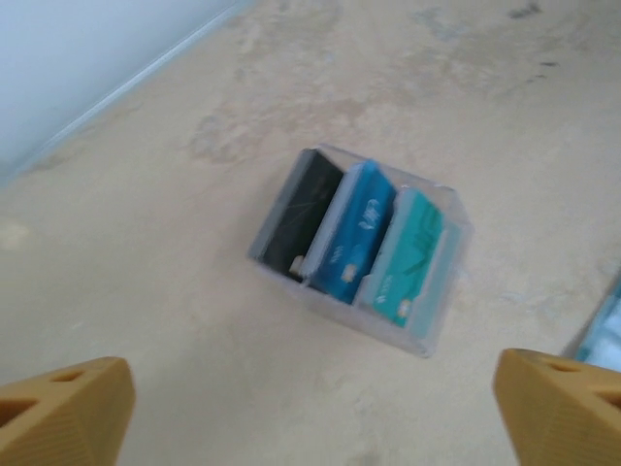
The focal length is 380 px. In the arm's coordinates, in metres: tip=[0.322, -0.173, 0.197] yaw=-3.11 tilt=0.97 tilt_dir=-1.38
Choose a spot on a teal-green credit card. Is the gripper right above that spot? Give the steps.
Teal-green credit card: at (393, 286)
Going straight down, the gripper lands at: (368, 409)
Offset right in the picture ≈ 0.024 m
Offset up in the picture ≈ 0.068 m
Picture right, in the arm's axes = (cos(yaw), sin(yaw)) = (cos(-3.11), sin(-3.11)) = (-1.000, -0.032)
Picture up, in the arm's axes = (-sin(yaw), cos(yaw)) = (0.032, -1.000)
Move = offset right × picture right + offset up × picture up = 0.024 × (-1.000, -0.032) + 0.068 × (0.032, -1.000) = (-0.022, -0.069) m
New position = tip + move = (0.322, -0.173) + (-0.022, -0.069) = (0.300, -0.242) m
Length of the move = √((-0.022)² + (-0.069)²) = 0.072 m
Lined up (within 0.02 m)? 0.072 ≥ 0.02, so no
